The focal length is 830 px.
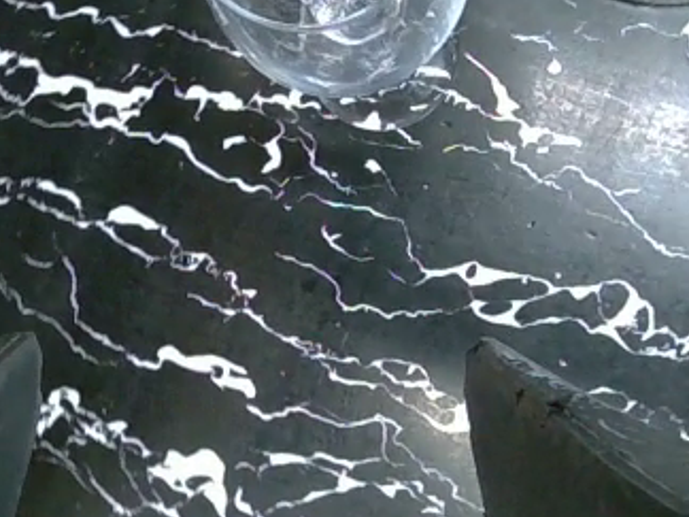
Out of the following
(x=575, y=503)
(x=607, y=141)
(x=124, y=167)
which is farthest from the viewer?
(x=124, y=167)

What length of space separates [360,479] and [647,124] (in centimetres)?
20.6

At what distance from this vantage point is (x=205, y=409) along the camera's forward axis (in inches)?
15.98

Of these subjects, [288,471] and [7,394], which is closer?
[7,394]

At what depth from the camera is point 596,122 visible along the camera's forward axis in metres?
0.377

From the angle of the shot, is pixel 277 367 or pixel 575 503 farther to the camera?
pixel 277 367

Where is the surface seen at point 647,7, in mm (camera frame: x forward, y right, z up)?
(372, 130, 109)

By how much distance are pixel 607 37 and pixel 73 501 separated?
0.341 metres

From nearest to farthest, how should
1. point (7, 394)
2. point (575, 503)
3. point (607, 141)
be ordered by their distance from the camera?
point (575, 503)
point (7, 394)
point (607, 141)

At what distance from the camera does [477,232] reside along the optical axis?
1.265 feet

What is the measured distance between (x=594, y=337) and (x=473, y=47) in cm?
14.0

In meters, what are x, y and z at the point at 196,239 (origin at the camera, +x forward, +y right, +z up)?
(0.403, -0.073, 0.009)

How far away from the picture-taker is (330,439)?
39.8cm

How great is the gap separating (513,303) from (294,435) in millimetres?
120

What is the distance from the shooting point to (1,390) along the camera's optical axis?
0.120 metres

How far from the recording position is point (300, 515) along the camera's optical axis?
40.2cm

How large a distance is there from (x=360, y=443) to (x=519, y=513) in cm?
28.1

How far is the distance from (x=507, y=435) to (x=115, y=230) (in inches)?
12.47

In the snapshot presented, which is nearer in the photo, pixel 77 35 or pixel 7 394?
pixel 7 394

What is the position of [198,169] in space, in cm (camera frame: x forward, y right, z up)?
(40.1, -7.2, 4.4)

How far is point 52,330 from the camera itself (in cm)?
41.5

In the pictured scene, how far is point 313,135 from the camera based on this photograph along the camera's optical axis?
393 mm

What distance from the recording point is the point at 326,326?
0.396 metres
